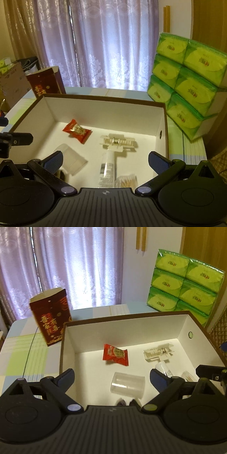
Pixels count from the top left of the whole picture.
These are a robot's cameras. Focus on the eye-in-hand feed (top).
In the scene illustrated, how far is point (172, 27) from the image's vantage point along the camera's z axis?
1.794 feet

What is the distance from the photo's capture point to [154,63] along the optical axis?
1.409 ft

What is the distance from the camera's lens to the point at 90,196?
0.164ft

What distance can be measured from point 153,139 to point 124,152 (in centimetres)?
8.9

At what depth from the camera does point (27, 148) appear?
0.959 ft

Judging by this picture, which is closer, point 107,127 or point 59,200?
point 59,200

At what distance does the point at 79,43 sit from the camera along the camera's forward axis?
118.0cm

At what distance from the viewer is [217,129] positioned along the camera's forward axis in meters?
0.562

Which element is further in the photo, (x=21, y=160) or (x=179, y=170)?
(x=21, y=160)

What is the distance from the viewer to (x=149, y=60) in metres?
1.167

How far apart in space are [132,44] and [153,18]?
0.340 m

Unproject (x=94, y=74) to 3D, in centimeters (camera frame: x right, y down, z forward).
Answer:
(-20.5, -44.0, 140.8)

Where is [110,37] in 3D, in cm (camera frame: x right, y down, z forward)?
(-2.3, -75.2, 113.2)

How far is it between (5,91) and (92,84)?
0.956 m

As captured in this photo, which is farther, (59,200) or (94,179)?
(94,179)

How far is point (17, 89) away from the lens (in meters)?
1.029

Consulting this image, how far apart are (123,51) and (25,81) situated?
107.5cm
